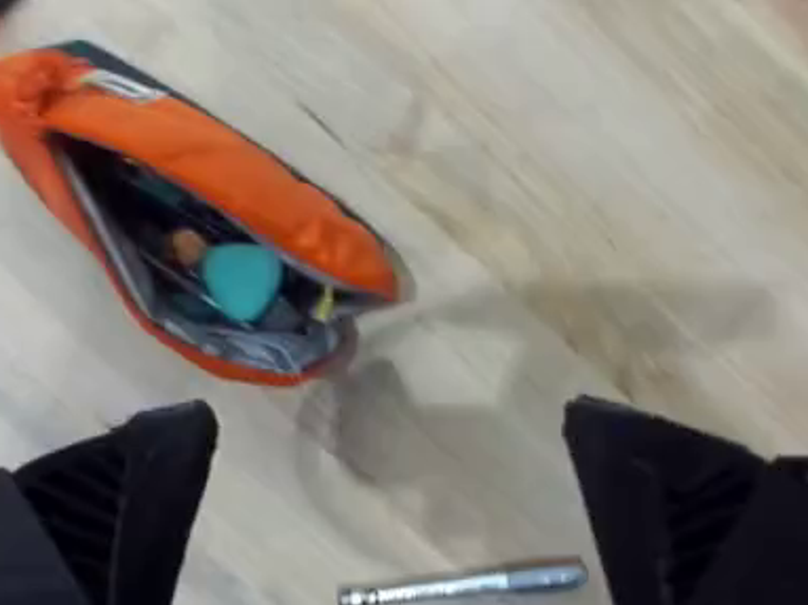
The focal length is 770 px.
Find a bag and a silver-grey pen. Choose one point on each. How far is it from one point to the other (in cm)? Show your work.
Bag: at (245, 264), depth ~ 39.6 cm
Silver-grey pen: at (551, 574), depth ~ 43.2 cm
Offset in the image plane ~ 23.6 cm
Depth offset = 43.2 - 39.6 = 3.6 cm
Total distance = sqrt(offset in the image plane**2 + depth offset**2) = sqrt(23.6**2 + 3.6**2) = 23.9 cm
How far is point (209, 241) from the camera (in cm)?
40.3
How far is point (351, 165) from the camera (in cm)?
42.4
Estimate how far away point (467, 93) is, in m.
0.416
